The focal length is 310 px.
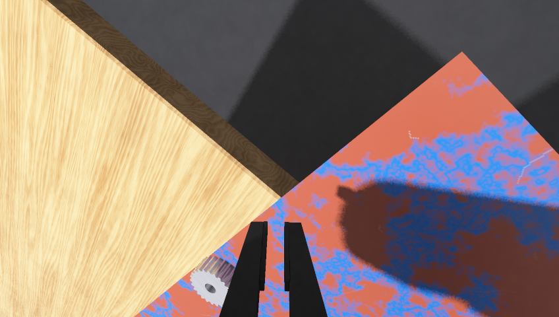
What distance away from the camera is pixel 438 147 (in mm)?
150

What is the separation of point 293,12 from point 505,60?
515 millimetres

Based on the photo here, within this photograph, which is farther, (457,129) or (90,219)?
(90,219)

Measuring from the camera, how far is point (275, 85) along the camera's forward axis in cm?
93.1

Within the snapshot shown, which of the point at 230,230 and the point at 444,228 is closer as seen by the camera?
the point at 444,228

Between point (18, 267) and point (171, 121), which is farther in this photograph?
point (18, 267)

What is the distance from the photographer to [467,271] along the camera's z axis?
173 mm

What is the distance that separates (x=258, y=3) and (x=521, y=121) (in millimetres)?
837

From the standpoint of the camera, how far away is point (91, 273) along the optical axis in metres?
0.375

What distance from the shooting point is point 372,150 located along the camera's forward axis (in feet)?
0.539

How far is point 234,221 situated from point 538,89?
786 mm

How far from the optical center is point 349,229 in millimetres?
193

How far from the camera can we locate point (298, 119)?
950mm

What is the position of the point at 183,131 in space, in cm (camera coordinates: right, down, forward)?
(-6.6, -1.8, 21.2)

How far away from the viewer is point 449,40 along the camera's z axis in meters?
0.710

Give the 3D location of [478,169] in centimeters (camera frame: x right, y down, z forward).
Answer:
(9.5, 0.5, 14.7)

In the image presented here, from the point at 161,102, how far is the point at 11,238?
0.397 metres
